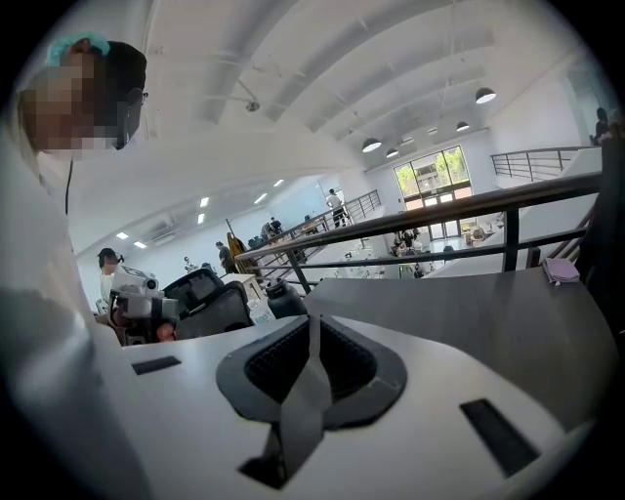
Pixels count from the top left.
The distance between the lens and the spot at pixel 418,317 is 0.374 metres.
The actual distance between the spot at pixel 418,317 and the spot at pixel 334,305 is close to 0.331 metres.
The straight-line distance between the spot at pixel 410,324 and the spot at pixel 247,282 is 1.606 metres.
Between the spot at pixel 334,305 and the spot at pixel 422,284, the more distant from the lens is the spot at pixel 334,305.
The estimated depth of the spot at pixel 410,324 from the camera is 0.368 metres.
